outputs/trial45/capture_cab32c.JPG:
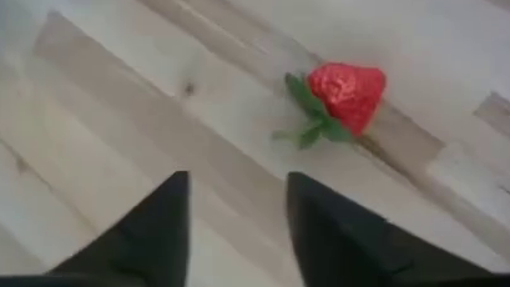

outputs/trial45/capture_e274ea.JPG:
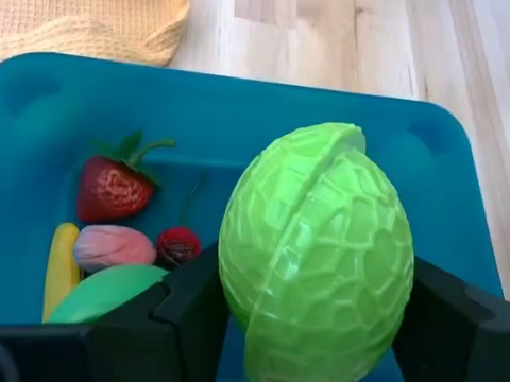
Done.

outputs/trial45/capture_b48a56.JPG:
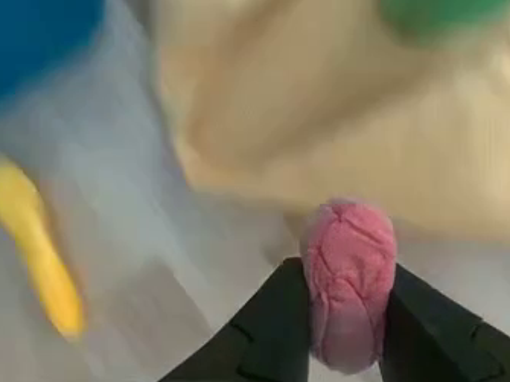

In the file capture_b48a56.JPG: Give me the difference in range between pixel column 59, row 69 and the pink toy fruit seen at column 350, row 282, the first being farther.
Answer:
9.5 cm
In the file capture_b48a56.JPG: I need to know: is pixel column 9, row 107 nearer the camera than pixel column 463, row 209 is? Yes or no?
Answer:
No
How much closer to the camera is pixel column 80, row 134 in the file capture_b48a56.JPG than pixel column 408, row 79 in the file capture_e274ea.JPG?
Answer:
5.9 cm
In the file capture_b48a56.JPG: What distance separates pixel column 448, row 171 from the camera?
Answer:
15.8 cm
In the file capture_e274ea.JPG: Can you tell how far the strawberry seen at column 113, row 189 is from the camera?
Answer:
15.0 cm
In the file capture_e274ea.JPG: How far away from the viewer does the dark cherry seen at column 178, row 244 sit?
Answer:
15.3 cm
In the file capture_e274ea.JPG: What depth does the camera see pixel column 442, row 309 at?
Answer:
6.5 cm
